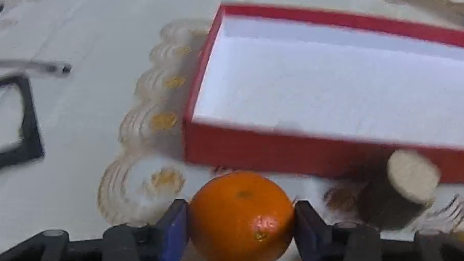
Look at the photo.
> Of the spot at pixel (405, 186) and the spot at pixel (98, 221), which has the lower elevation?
The spot at pixel (98, 221).
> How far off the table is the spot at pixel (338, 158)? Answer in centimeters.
2.0 centimetres.
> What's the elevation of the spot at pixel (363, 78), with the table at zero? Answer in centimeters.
0.0 centimetres.
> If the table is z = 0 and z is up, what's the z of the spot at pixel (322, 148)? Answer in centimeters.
2.7 centimetres.
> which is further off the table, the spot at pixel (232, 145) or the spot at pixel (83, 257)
The spot at pixel (83, 257).
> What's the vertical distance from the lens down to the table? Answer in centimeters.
15.5 centimetres.
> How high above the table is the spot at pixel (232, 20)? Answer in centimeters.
1.9 centimetres.
